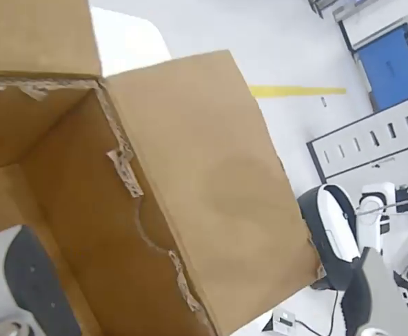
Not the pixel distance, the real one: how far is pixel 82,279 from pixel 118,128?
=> ~16.9 cm
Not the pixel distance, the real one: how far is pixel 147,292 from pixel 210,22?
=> ~236.5 cm
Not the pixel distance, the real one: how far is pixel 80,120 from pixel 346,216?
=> ~205.4 cm
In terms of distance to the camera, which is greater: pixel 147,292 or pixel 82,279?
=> Pixel 82,279 lies farther out.
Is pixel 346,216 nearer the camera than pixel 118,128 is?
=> no
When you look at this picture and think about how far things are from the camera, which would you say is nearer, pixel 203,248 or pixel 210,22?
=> Pixel 203,248 is closest.
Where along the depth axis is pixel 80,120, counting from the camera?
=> 26.7 cm, roughly.
